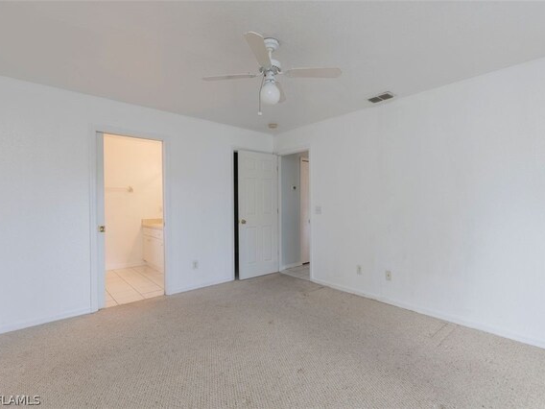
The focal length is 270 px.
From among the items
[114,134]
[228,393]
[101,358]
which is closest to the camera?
[228,393]

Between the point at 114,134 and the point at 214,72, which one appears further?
the point at 114,134

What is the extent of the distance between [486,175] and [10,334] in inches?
188

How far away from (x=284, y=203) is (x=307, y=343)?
2.87 metres

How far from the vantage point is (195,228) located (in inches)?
158

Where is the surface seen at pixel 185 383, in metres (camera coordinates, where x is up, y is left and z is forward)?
(-1.25, 0.60, 1.93)

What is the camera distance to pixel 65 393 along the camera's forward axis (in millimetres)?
1857

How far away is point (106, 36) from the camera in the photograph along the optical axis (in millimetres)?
2046

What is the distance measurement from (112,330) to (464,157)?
390 cm

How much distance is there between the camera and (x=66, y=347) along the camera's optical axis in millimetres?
2435

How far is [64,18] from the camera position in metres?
1.87

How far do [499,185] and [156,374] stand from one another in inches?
131

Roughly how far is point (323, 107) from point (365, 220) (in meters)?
1.56

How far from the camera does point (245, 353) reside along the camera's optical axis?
2.28 m

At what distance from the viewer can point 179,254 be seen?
12.6ft

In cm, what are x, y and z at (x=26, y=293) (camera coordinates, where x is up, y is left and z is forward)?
(-89, 247, 283)

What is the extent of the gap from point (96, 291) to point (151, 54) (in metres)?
2.63

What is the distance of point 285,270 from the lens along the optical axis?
16.4ft

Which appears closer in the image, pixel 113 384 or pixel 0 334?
pixel 113 384

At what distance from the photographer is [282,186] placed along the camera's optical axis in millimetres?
4977

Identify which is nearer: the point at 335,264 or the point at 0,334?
the point at 0,334

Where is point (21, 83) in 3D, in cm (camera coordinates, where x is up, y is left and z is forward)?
(121, 249, 280)

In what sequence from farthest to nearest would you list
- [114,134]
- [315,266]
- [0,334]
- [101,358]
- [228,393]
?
[315,266]
[114,134]
[0,334]
[101,358]
[228,393]
